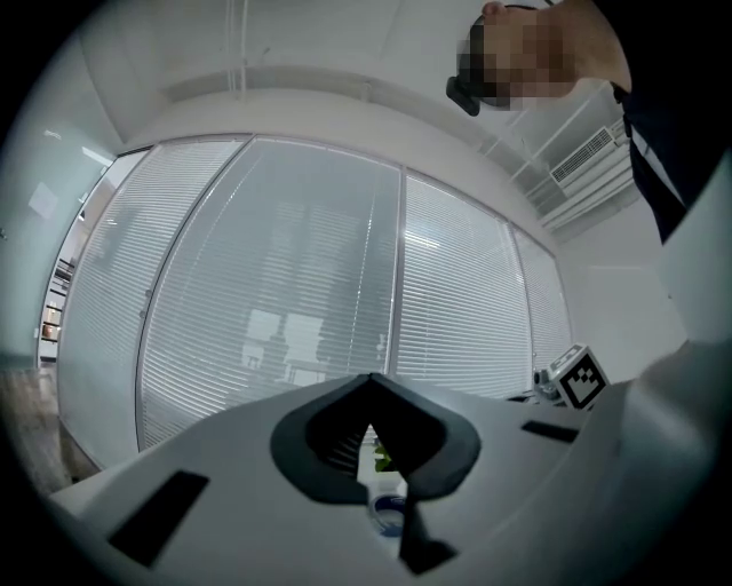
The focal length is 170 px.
Find which of the spot at pixel (492, 251) and the spot at pixel (504, 183) lies farther from the camera. Answer: The spot at pixel (504, 183)
What's the depth of the spot at pixel (297, 348) in this frame? Answer: About 59.0cm
Find the distance between the spot at pixel (216, 330) and the camera. Answer: About 51.7cm
Depth reading at the spot at pixel (418, 182)? Answer: About 104.0cm
please estimate depth for the spot at pixel (256, 374) Answer: About 52.0cm
At what distance from the camera does the spot at pixel (295, 260) appear? Answer: About 67.9cm
The spot at pixel (492, 251) from the spot at pixel (297, 348), distance? Answer: About 132.0cm
